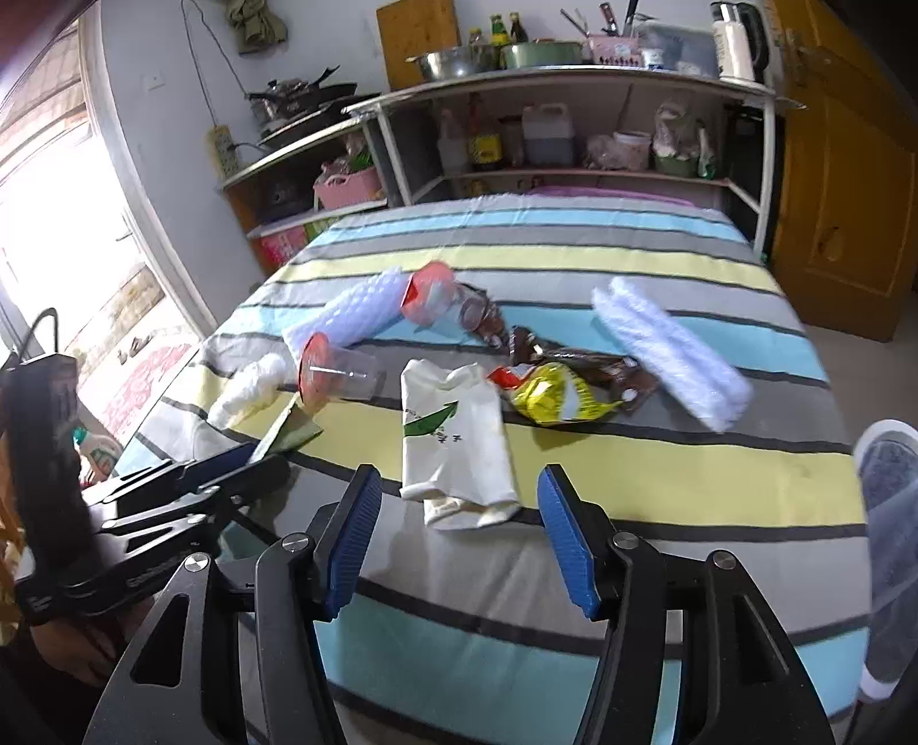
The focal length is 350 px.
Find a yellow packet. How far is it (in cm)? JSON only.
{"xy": [552, 394], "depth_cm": 15.2}
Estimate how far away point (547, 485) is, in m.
0.11
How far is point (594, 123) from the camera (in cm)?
88.0
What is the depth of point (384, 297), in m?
0.25
